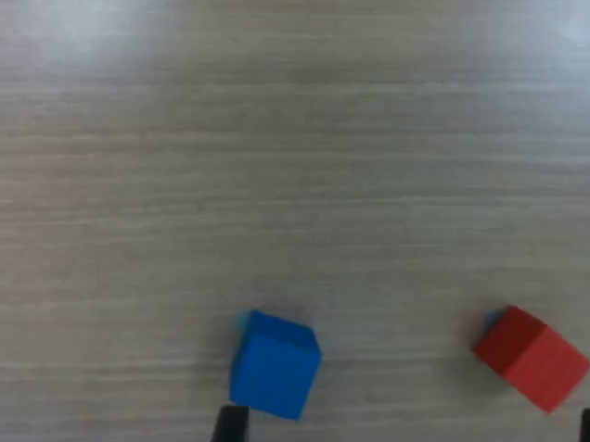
- what is distance of point 261,18 to the camera
- about 201 mm
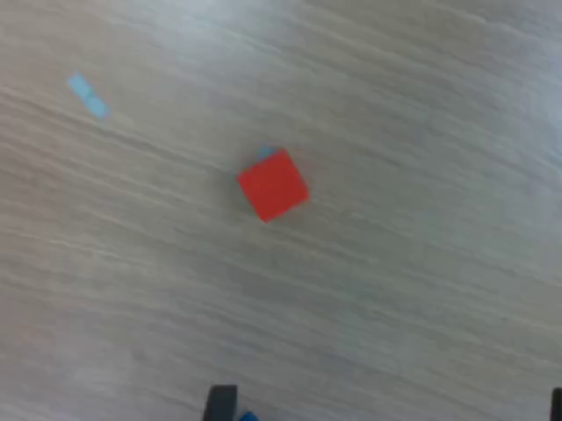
- what is distance of point 94,222 to the camera
- about 274 mm
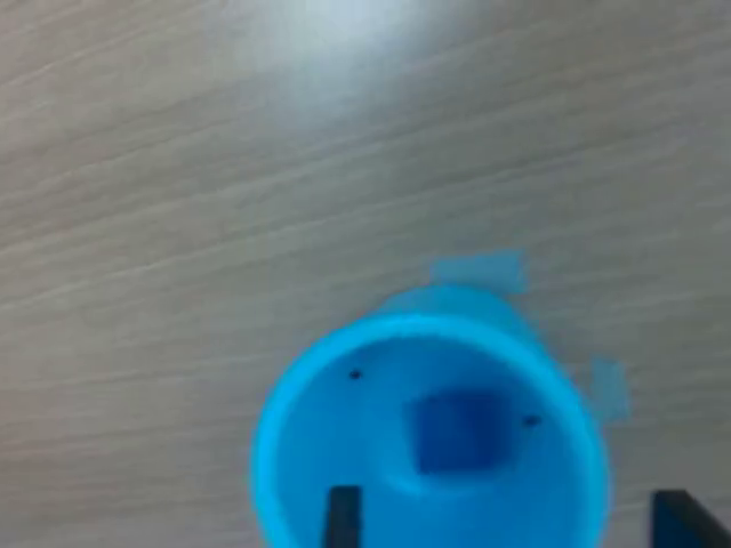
- what is distance of point 441,69 to the camera
- about 243 mm
